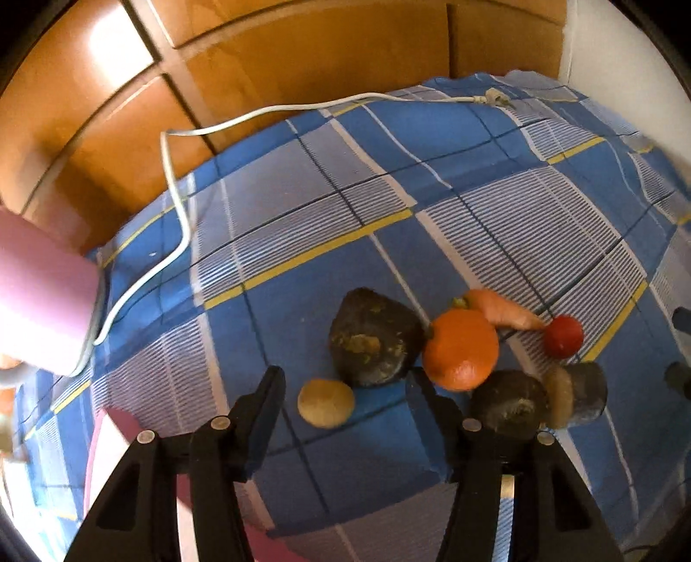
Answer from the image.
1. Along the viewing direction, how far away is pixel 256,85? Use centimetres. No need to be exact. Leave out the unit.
23
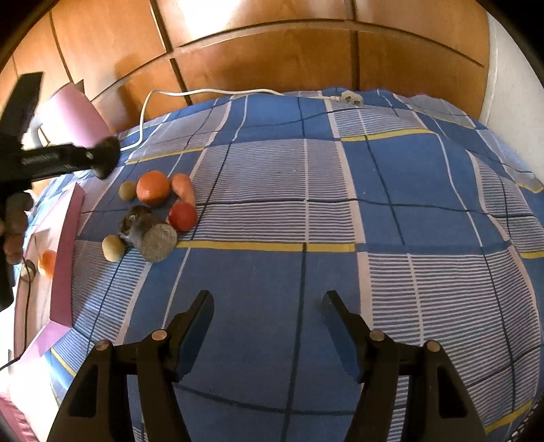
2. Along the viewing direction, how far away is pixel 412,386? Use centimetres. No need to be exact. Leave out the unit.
5
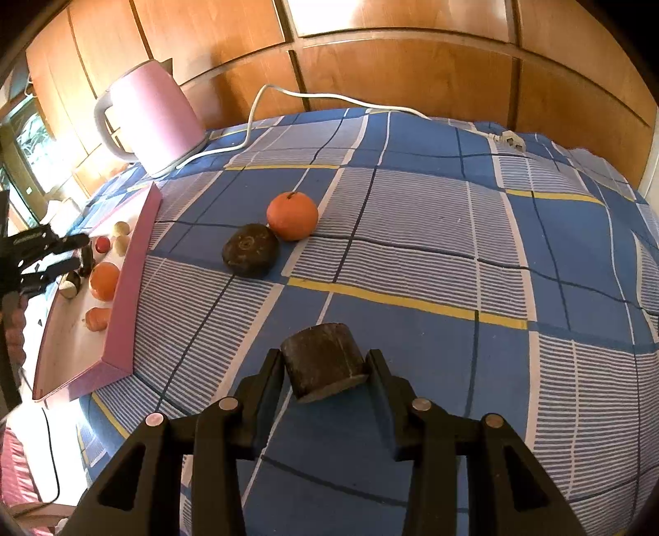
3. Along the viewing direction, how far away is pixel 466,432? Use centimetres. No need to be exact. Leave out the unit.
6
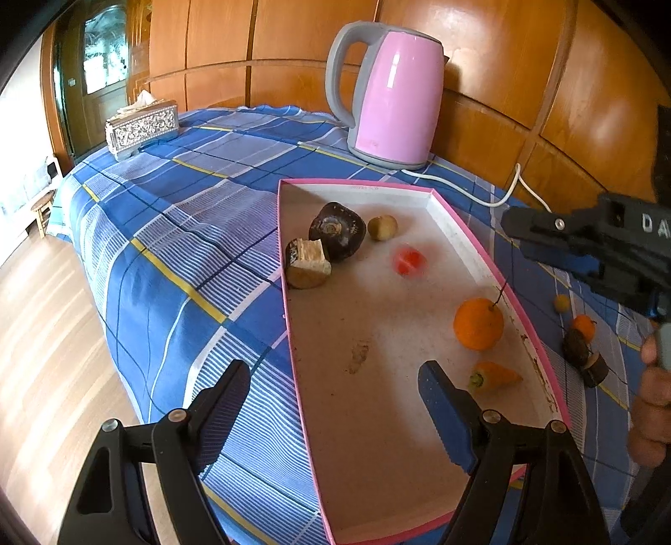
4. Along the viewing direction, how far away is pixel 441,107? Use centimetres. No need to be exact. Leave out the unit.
40
